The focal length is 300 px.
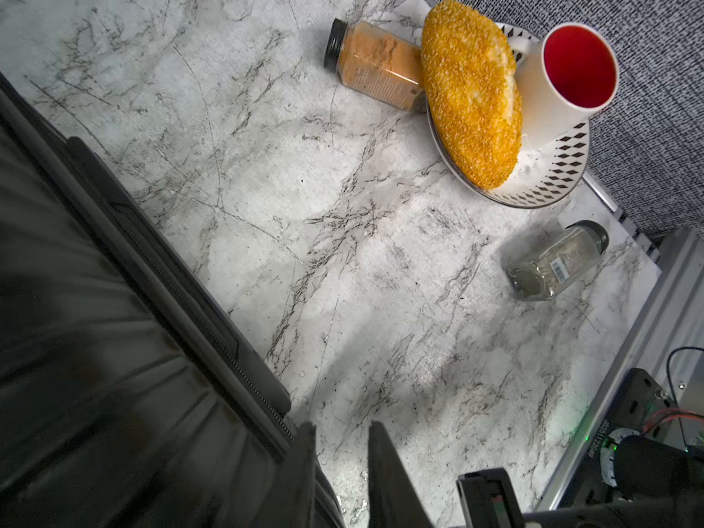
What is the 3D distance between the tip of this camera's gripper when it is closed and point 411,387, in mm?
219

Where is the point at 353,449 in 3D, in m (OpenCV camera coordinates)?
(0.000, 0.161, 0.272)

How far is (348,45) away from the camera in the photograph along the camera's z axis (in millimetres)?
282

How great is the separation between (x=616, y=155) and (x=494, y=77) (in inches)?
11.21

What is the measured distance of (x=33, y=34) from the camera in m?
0.23

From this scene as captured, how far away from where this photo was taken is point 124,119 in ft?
0.81

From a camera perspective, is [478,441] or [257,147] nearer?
[257,147]

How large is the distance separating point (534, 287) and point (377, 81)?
0.26 meters

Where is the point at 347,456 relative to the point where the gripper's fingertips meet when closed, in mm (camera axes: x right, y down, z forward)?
(0, 114, 176)

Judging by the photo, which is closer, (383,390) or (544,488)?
(383,390)

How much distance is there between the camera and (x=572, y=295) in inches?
14.30

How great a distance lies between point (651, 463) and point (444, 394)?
19.0 centimetres

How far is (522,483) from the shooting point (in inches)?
12.42

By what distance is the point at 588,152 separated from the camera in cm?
34.2

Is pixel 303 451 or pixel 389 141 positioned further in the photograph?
pixel 389 141

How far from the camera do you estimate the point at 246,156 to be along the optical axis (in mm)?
273

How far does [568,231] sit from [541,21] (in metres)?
0.24

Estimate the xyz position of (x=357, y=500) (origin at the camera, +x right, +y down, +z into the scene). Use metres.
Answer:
(0.005, 0.204, 0.268)

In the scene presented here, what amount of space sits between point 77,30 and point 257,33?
15.3 centimetres

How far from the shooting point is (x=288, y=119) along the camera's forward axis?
28.9 cm

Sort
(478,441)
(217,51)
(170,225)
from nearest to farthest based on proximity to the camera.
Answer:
(170,225)
(217,51)
(478,441)

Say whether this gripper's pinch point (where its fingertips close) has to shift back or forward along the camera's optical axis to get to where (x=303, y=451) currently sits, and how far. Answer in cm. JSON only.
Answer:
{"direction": "back", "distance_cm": 1.7}

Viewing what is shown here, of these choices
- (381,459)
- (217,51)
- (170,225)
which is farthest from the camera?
(217,51)

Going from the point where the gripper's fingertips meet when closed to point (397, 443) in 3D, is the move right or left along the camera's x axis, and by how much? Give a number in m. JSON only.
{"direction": "right", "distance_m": 0.049}

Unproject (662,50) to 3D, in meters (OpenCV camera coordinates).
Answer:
(0.327, -0.212, 0.335)

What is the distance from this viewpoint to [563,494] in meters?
0.32

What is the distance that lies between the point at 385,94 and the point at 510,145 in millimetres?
131
